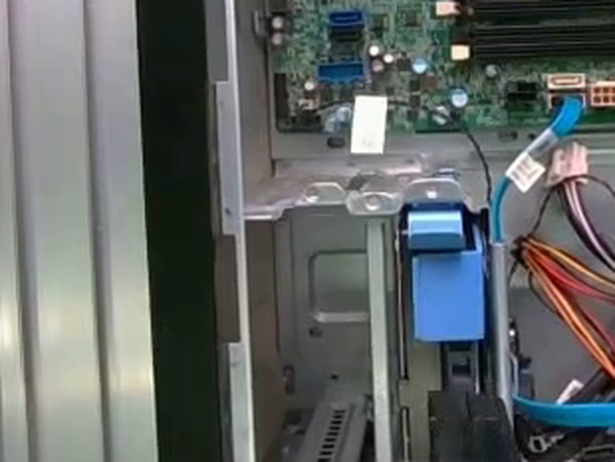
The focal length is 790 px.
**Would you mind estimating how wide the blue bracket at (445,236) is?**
About 21 mm, judging by the image.

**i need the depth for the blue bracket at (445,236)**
Its depth is about 231 mm.

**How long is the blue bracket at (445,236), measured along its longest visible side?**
around 39 mm

